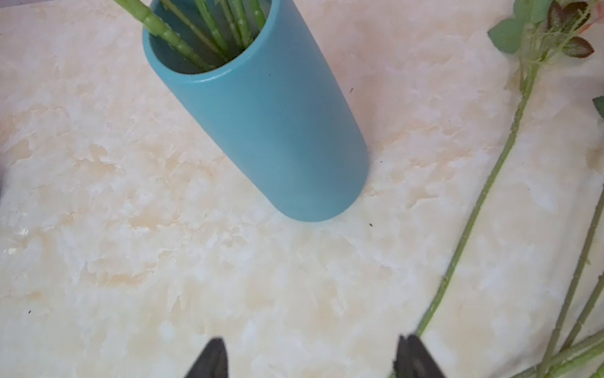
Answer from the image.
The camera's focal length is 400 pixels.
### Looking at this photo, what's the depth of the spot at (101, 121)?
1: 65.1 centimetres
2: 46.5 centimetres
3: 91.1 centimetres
2: 46.5 centimetres

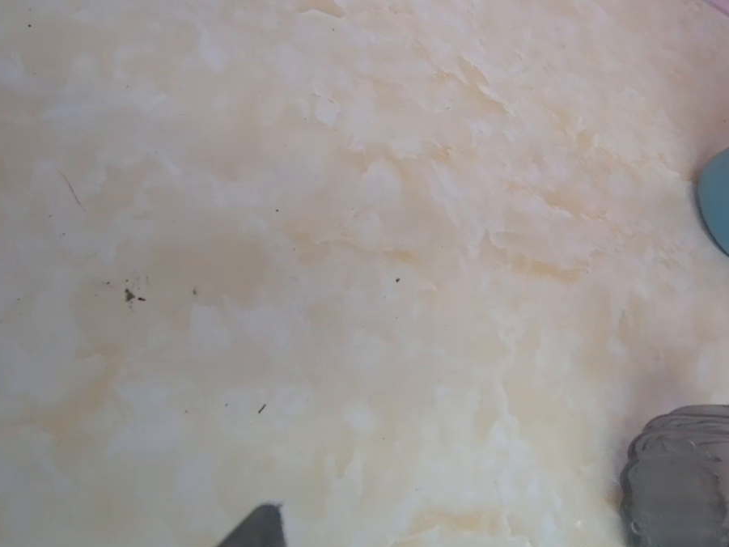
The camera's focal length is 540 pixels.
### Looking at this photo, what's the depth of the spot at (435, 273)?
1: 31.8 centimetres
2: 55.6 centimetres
1: 31.8 centimetres

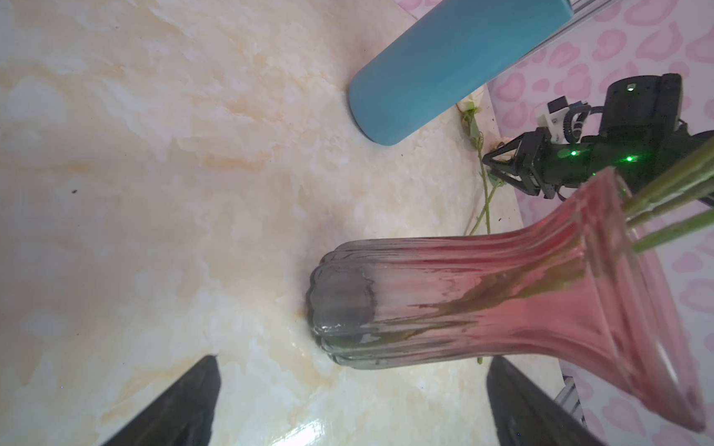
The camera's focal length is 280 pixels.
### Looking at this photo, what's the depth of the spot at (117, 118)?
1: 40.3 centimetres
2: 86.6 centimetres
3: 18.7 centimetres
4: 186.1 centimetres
3: 18.7 centimetres

